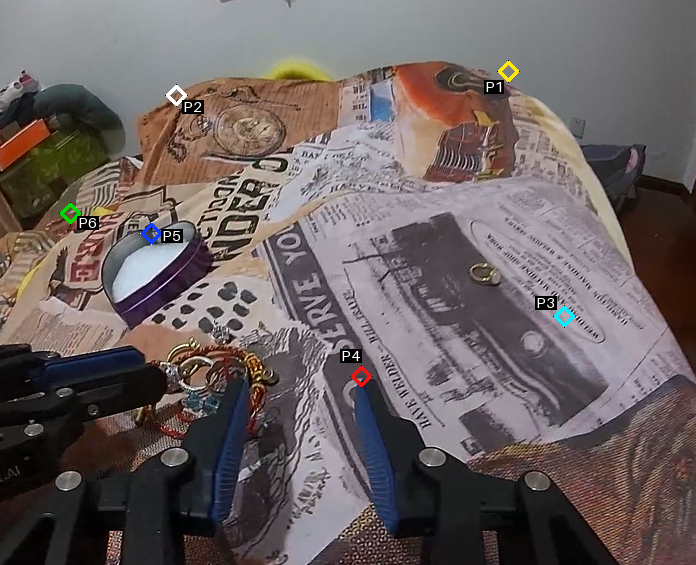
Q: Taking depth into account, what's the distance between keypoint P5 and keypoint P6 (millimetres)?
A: 864 millimeters.
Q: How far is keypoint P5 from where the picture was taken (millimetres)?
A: 300 millimeters.
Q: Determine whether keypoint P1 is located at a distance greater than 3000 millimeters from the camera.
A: No.
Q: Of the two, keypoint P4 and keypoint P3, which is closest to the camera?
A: Keypoint P4.
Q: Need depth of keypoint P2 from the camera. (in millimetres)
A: 648 millimeters.
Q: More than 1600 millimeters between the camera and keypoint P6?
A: No.
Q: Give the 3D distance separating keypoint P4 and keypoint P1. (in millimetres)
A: 1499 millimeters.
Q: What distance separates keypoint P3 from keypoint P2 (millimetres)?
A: 811 millimeters.
